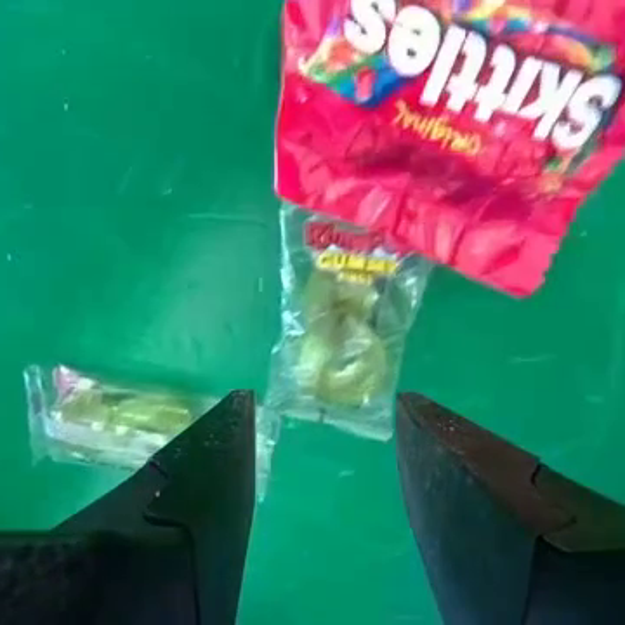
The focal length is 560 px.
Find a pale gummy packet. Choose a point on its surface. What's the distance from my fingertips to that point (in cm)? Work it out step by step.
Where the fingertips would meet: pixel (328, 416), depth ≈ 11.0 cm
Pale gummy packet: pixel (335, 330), depth ≈ 14.8 cm
Forward = object depth - fingertip depth = 14.8 - 11.0 = 3.8 cm
Right of the fingertips ≈ 0.6 cm
Down from the fingertips ≈ -1.6 cm
Total distance = √(forward² + right² + down²) = √(3.8² + 0.6² + (-1.6)²) = 4.2 cm
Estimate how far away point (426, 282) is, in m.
0.14
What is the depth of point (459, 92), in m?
0.11
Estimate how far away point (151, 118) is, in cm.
12.8
